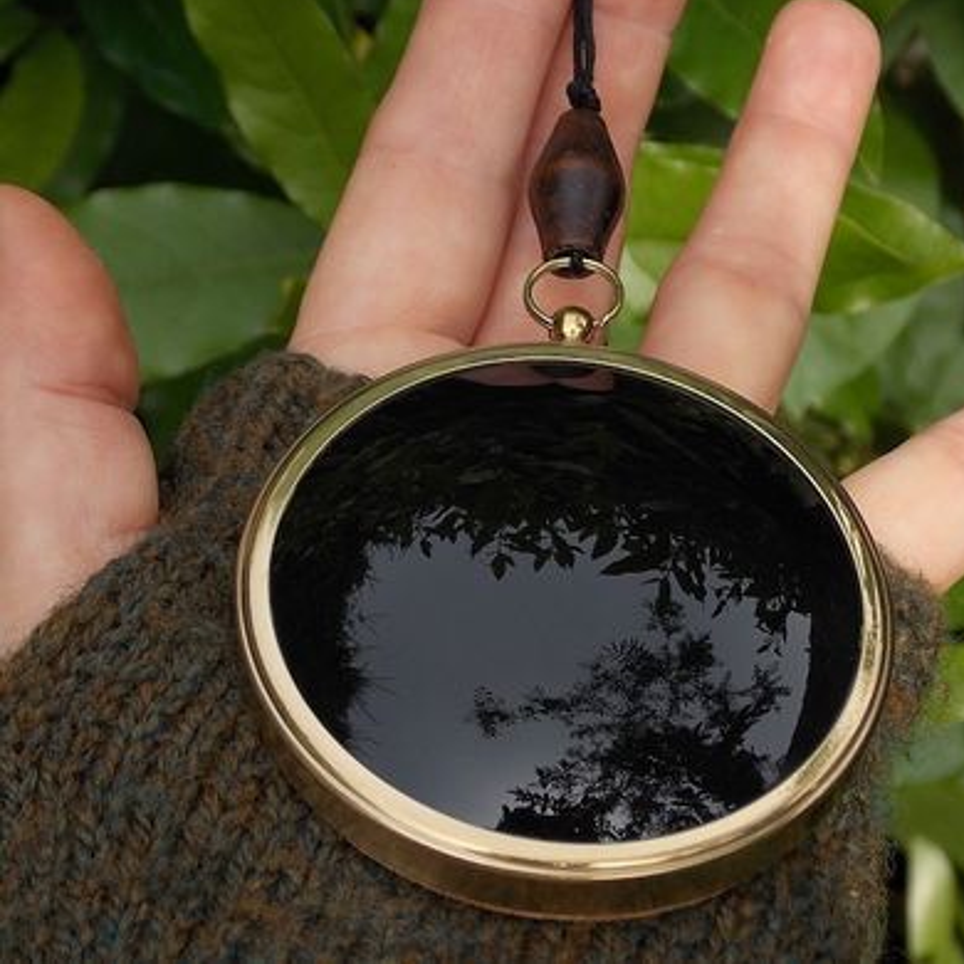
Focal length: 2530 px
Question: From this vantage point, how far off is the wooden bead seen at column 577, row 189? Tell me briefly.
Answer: Looks like 33.3cm.

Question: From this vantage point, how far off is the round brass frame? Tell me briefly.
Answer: Looks like 28.0cm.

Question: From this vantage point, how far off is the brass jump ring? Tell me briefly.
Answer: Looks like 33.4cm.

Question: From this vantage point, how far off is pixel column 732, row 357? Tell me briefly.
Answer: Looks like 35.8cm.

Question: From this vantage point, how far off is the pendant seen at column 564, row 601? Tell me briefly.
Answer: Looks like 29.6cm.

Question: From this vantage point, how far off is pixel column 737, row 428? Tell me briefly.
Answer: Looks like 31.7cm.

